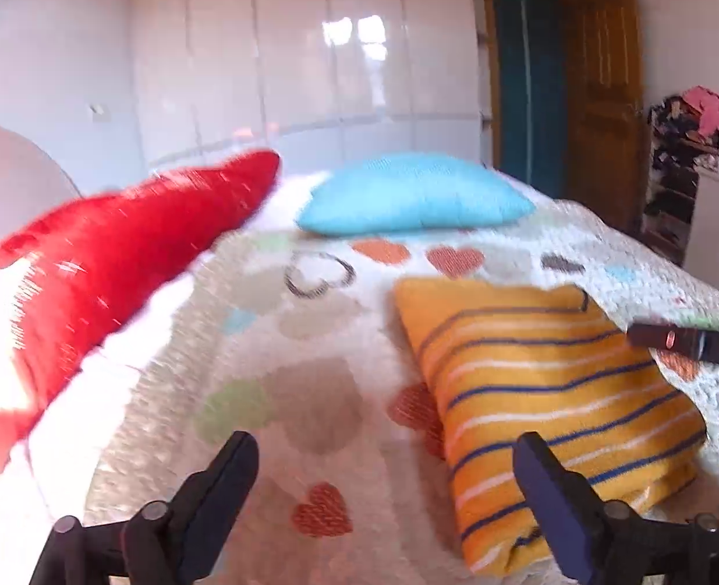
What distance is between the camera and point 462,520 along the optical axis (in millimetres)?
148

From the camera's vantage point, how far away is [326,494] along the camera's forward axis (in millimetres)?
211

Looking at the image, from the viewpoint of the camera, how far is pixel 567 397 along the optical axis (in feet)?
0.671

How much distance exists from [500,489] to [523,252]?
1.451ft

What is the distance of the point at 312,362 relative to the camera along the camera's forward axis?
343 millimetres

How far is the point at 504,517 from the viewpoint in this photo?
13.6cm

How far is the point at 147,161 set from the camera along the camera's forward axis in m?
1.968

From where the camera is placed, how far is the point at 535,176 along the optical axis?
2.934 meters

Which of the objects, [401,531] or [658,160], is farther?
[658,160]

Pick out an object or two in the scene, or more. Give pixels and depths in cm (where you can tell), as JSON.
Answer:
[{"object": "quilted heart-print bedspread", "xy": [304, 388], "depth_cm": 31.0}, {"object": "red cushion", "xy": [71, 289]}, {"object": "turquoise pillow", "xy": [414, 202], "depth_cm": 60.2}, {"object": "folded orange striped garment", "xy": [554, 406], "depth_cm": 19.7}, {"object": "wooden door", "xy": [606, 97], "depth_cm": 198.9}]

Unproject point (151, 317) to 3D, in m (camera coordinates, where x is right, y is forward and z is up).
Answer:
(-0.311, 0.468, -0.028)

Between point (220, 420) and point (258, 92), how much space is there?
206.7cm

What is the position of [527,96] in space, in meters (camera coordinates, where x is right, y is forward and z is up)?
(1.432, 2.586, 1.798)

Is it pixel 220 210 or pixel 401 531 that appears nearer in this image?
pixel 401 531

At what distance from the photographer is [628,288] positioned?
0.392 m

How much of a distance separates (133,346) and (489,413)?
1.411ft

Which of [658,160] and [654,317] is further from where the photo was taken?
[658,160]

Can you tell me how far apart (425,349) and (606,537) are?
0.218 metres
